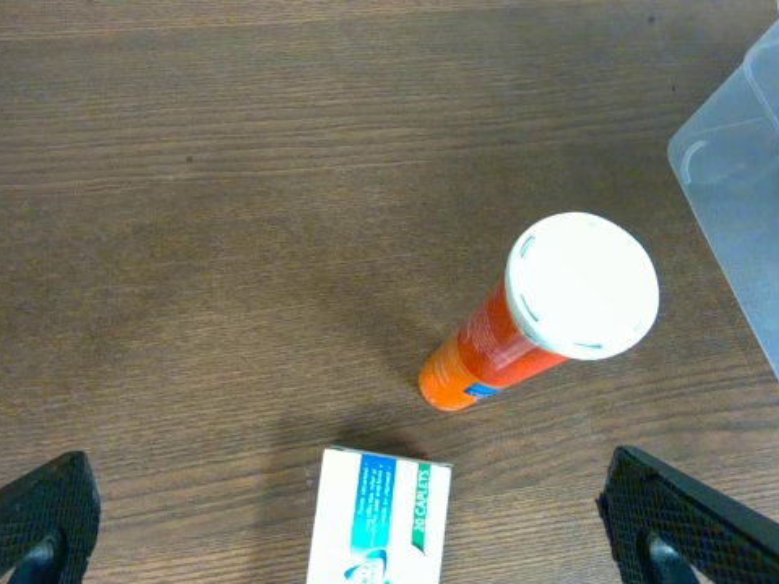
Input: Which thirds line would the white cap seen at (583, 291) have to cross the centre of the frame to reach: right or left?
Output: Left
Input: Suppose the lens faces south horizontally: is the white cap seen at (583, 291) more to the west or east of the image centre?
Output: West
